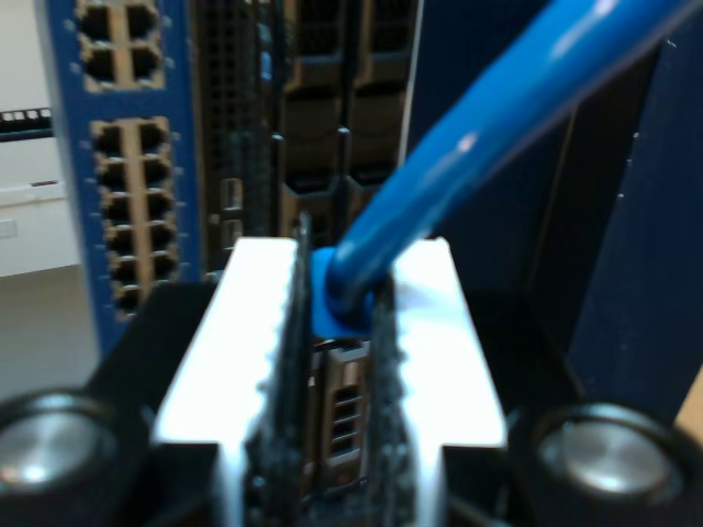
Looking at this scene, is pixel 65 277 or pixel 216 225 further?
pixel 65 277

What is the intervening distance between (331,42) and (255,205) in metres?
0.072

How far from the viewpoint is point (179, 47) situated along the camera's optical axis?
24.0 centimetres

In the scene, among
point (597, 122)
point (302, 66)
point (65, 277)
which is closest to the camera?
point (302, 66)

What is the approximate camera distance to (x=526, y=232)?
369mm

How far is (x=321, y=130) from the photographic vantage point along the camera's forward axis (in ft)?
0.875

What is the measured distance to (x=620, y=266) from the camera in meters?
0.373

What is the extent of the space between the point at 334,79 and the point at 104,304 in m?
0.132

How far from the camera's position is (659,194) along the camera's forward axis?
1.121ft

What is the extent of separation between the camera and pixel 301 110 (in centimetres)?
25.9

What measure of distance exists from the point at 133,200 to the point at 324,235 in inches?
3.11

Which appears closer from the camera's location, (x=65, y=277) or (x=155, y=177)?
(x=155, y=177)

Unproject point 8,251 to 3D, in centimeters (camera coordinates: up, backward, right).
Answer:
(4.0, -289.6, -150.8)

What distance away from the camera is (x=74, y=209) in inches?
10.20

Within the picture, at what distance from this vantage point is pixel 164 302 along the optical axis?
9.0 centimetres

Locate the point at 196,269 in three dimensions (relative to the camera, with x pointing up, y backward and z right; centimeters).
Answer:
(-0.4, -28.7, -7.0)

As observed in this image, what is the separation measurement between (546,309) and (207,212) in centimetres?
21.9

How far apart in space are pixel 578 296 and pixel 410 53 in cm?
20.7

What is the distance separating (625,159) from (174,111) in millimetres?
235

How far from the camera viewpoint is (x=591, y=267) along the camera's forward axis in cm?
39.3

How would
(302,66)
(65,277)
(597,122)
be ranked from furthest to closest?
(65,277), (597,122), (302,66)

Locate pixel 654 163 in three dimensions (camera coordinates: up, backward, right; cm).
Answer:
(5.0, -34.3, 15.0)

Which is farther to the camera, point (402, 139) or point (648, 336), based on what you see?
point (648, 336)
